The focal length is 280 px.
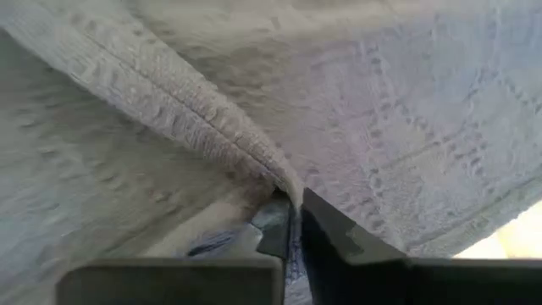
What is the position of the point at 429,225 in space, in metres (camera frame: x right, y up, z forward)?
(0.081, -0.037, 0.138)

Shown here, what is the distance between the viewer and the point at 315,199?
0.089m

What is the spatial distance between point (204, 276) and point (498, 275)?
1.48 inches

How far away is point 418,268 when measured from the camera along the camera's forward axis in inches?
1.36

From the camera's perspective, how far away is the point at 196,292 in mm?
36

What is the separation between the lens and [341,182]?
0.427 ft

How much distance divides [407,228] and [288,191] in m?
0.077

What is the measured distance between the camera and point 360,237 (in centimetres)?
6.5

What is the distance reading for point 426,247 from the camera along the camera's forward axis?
136 mm

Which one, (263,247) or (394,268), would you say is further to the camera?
(263,247)

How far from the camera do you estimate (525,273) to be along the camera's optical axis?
0.035 metres

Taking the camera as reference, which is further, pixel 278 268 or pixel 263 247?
pixel 263 247

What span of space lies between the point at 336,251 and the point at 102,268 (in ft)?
0.147

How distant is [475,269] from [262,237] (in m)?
0.041

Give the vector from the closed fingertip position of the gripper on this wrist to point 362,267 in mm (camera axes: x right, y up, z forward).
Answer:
(6, -2, -60)

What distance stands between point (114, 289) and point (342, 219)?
0.056 m

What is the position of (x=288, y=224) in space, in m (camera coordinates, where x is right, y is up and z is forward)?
(0.005, -0.019, 0.074)

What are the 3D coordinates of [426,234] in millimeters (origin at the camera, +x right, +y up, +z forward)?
(79, -41, 138)

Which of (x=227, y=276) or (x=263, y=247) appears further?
(x=263, y=247)

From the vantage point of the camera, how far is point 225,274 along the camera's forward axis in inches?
1.36

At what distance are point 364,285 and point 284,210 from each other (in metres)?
0.035

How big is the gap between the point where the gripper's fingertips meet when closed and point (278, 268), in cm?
7.5

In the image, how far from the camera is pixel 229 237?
0.356 ft
